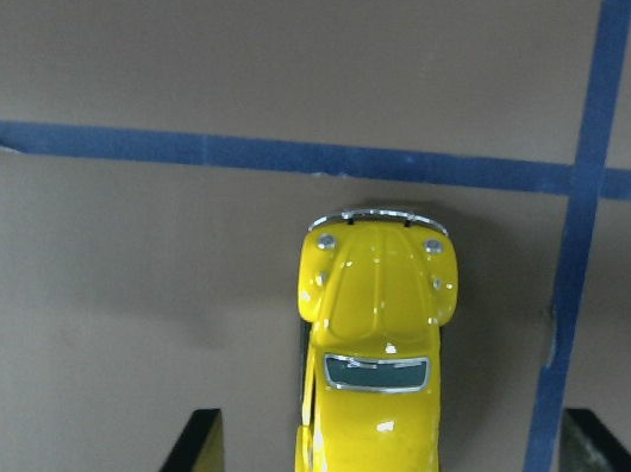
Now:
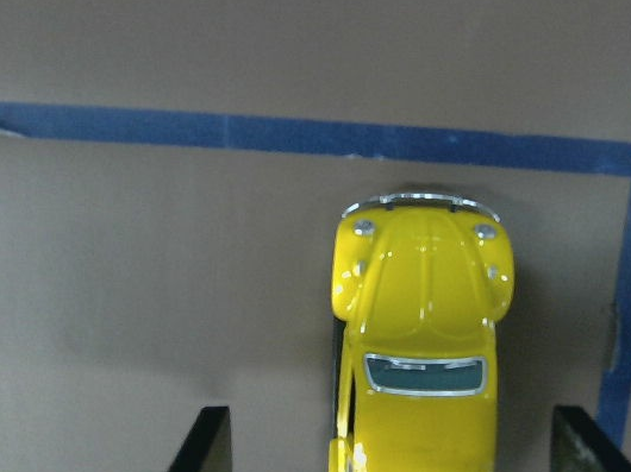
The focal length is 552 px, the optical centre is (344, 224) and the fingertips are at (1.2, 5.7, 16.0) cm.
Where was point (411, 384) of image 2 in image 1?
[364, 381]
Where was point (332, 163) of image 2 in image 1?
[301, 180]
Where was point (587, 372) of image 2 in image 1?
[526, 367]
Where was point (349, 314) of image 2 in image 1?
[313, 317]
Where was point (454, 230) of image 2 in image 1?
[405, 244]
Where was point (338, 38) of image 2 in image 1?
[306, 68]
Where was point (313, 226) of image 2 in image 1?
[283, 235]
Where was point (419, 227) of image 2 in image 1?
[375, 242]
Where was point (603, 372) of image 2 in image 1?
[540, 367]
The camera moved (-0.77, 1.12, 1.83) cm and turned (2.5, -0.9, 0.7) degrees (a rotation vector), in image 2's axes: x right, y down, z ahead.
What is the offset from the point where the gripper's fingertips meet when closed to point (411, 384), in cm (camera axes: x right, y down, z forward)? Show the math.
In image 1: (364, 381)
Lens distortion: small
Without the rotation = (364, 381) rotated by (-2.5, 0.9, -0.7) degrees = (375, 407)
Parallax in x = 375 − 411 = -36 px
Pixels from centre = 375 − 344 = 31 px
Depth = (focal length × move right − pixels from centre × move ahead) ÷ parallax = (552 × (-0.77) − 31 × 1.83) ÷ (-36) = (-425.04 − 56.73) ÷ (-36) = -481.77 ÷ (-36) = 13.4 cm
Right of the camera = (x − centre x) × depth ÷ focal length = (411 − 344) × 13.4 ÷ 552 = 1.6 cm
Down from the camera = (y − centre y) × depth ÷ focal length = (384 − 224) × 13.4 ÷ 552 = 3.9 cm
Offset = (right, down, depth) − fingertips = (1.6, 3.9, 13.4) − (1.2, 5.7, 16.0) = (0.4, -1.8, -2.6) cm
Is that point where the fingertips would close? no
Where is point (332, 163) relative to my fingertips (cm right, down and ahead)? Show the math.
In image 1: (301, 180)
Lens distortion: small
Without the rotation = (301, 180) rotated by (-2.5, 0.9, -0.7) degrees = (309, 205)
Parallax in y = 205 − 163 = 42 px
Pixels from centre = 205 − 224 = -19 px
Depth = (focal length × move down − pixels from centre × move ahead) ÷ parallax = (552 × 1.12 − (-19) × 1.83) ÷ 42 = (618.24 − (-34.77)) ÷ 42 = 653.01 ÷ 42 = 15.5 cm
Right of the camera = (x − centre x) × depth ÷ focal length = (332 − 344) × 15.5 ÷ 552 = -0.3 cm
Down from the camera = (y − centre y) × depth ÷ focal length = (163 − 224) × 15.5 ÷ 552 = -1.7 cm
Offset = (right, down, depth) − fingertips = (-0.3, -1.7, 15.5) − (1.2, 5.7, 16.0) = (-1.5, -7.4, -0.5) cm
Is that point where the fingertips would close? no
